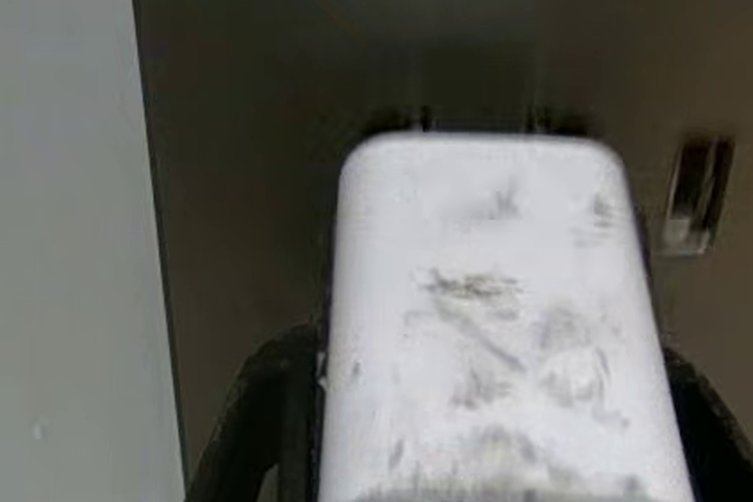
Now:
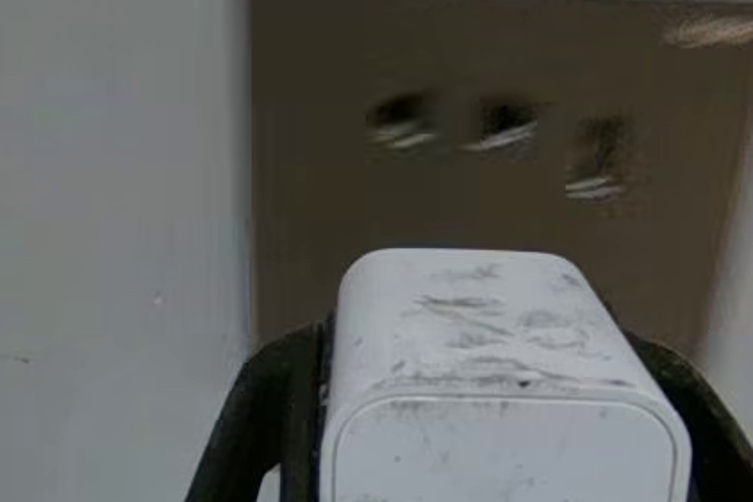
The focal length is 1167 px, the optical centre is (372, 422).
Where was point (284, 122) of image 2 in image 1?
[221, 155]
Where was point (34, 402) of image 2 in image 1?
out of view
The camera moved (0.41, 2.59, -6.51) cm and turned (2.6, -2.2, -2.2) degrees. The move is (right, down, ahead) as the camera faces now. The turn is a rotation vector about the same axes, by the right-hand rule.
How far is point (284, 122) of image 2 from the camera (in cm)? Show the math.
In image 1: (221, 155)
Lens distortion: small
Corrected for the turn = (221, 155) rotated by (-2.6, 2.2, 2.2) degrees = (277, 206)
Disparity in y = 206 - 122 = 84 px
Pixels from centre = 206 - 422 = -216 px
Depth = (focal length × move down - pixels from centre × move ahead) / disparity = (1167 × 2.59 - (-216) × (-6.51)) / 84 = (3022.53 - 1406.16) / 84 = 1616.37 / 84 = 19.2 cm
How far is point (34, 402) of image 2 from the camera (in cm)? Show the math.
In image 1: out of view, so can't triangulate
Depth by eye ≈ 23.6 cm
